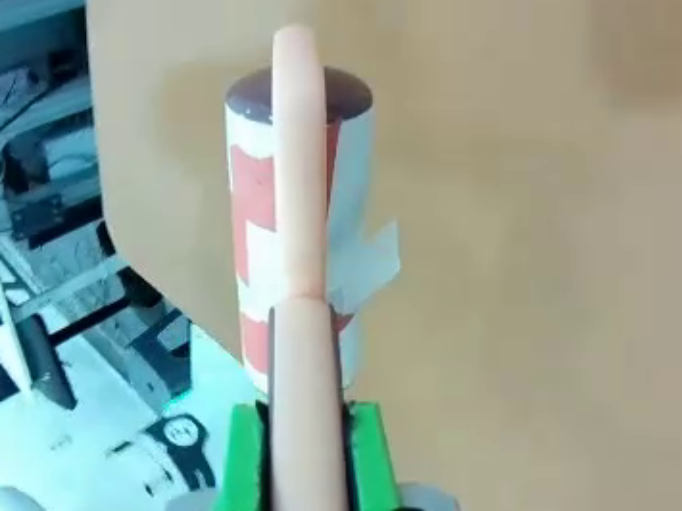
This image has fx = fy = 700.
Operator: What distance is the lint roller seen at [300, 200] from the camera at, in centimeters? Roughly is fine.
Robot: 16 cm.
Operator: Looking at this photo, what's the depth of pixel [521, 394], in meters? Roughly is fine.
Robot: 0.43 m.
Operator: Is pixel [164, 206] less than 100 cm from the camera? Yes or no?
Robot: Yes.
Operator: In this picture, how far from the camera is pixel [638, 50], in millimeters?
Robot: 287 mm.
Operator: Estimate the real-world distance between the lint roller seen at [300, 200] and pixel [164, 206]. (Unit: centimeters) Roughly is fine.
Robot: 52 cm.
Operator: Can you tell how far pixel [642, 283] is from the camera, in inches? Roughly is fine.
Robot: 13 in.
